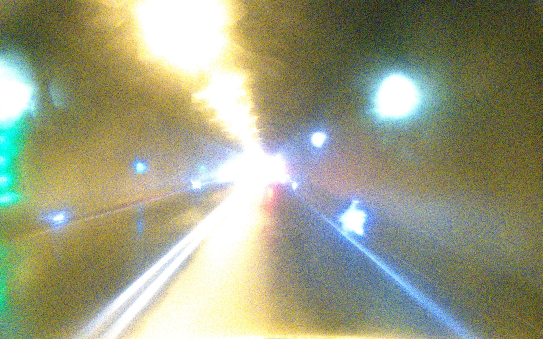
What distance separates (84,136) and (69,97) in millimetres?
2220

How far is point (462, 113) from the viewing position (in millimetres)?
8591

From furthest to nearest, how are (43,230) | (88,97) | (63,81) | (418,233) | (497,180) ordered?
(88,97)
(63,81)
(43,230)
(418,233)
(497,180)

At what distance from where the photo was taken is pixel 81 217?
12.7 m

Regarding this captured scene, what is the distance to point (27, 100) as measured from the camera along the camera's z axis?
477 inches

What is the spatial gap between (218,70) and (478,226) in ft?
39.9

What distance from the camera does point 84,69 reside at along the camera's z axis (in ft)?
50.0

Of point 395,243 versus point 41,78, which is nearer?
point 395,243

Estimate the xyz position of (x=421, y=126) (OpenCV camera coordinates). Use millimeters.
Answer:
(3442, -901, 10775)

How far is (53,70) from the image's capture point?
13.7 metres

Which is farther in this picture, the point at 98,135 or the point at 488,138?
the point at 98,135

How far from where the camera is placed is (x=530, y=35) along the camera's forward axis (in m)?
6.14

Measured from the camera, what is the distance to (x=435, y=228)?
29.9 feet

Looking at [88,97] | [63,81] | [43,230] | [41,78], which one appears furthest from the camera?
[88,97]

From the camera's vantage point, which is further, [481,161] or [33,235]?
[33,235]

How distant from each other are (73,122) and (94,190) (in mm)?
2998

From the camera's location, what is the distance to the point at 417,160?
10943 millimetres

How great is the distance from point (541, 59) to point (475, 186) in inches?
105

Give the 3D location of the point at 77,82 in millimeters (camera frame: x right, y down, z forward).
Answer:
(-6672, -2701, 15389)

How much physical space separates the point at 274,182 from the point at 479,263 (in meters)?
30.3

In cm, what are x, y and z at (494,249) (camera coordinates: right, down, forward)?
(333, 120, 696)

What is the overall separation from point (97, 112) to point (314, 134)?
14.4 m

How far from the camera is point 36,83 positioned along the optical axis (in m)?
12.4
